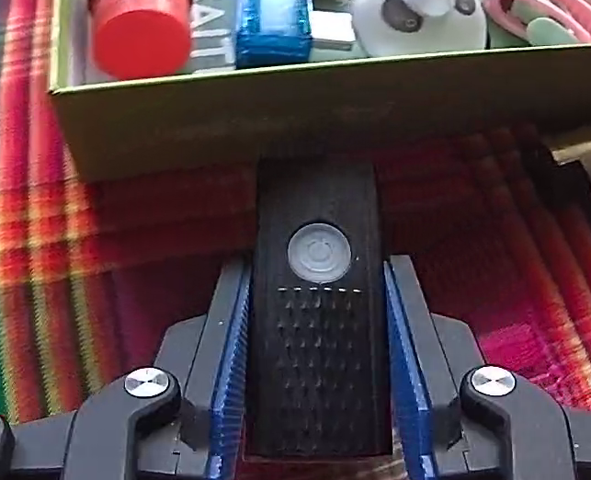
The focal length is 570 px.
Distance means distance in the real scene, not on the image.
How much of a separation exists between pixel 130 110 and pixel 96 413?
67 millimetres

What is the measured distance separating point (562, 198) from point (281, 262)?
0.293 ft

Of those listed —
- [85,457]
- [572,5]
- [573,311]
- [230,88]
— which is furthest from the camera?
[572,5]

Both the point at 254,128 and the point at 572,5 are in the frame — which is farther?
the point at 572,5

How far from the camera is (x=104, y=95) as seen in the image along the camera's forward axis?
0.111 metres

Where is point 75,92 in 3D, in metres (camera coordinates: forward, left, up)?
(0.108, 0.046, 0.029)

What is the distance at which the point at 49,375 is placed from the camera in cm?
11.9

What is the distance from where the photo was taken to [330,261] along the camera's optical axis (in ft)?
0.377

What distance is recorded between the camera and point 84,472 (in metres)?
0.067

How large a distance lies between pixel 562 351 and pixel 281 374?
0.075 m

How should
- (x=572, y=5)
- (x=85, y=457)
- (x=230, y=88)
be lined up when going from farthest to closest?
(x=572, y=5), (x=230, y=88), (x=85, y=457)

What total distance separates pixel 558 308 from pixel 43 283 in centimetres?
13.0

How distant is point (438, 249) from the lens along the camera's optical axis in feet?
0.470

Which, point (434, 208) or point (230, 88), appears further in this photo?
point (434, 208)

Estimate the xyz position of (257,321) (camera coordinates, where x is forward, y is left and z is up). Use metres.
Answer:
(0.110, 0.007, -0.016)

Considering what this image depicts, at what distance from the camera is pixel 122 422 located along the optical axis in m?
0.077

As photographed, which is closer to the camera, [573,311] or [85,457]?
[85,457]

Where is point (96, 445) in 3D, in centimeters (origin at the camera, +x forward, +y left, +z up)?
(7.2, 2.7, -3.0)

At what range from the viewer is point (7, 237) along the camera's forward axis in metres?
0.131

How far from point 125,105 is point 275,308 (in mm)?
53

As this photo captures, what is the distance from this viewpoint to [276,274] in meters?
0.113

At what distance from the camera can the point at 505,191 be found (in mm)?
153

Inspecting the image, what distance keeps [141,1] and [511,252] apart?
11.7 centimetres
